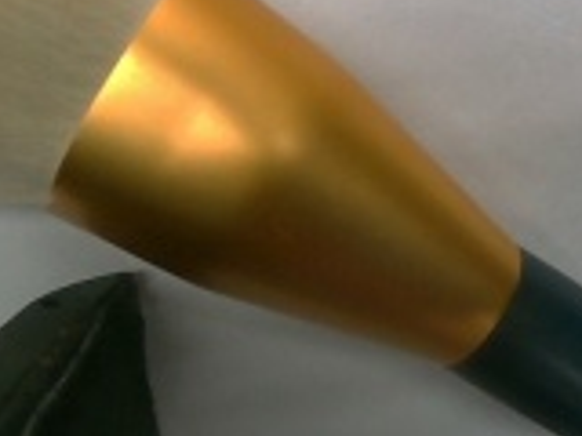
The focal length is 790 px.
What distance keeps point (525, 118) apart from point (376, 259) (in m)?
0.040

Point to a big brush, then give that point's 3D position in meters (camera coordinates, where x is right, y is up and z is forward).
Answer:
(216, 168), at (-0.006, 0.004, 0.072)

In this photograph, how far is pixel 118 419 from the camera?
3.31 inches

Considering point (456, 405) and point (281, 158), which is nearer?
point (281, 158)

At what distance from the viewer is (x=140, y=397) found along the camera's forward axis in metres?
0.091

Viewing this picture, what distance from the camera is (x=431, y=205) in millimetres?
78

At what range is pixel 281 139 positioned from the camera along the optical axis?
2.86 inches

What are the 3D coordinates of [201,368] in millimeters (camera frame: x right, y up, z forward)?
(-12, -20, 107)

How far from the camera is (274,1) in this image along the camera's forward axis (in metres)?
0.101

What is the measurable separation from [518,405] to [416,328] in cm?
1.6

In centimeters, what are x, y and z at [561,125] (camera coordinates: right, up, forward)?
(3.7, 1.3, 10.4)

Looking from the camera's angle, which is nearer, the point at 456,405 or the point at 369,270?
the point at 369,270

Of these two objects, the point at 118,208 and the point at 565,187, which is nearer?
the point at 118,208

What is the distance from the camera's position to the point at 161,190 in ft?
0.239

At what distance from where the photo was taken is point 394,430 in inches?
4.28

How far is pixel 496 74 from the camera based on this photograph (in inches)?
4.04

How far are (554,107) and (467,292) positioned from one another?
1.50 inches
